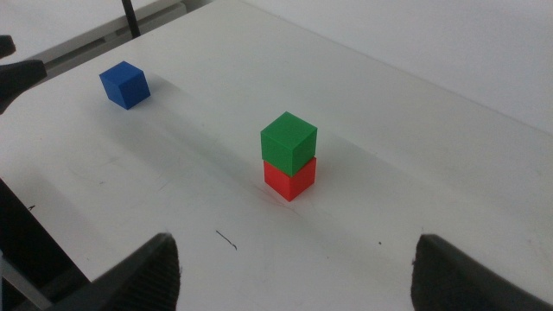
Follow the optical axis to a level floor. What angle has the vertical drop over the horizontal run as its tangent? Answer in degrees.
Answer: 50
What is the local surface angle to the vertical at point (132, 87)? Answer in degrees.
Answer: 4
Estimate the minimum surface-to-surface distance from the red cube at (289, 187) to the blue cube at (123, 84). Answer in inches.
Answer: 10.4
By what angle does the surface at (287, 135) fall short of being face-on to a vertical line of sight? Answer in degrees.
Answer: 1
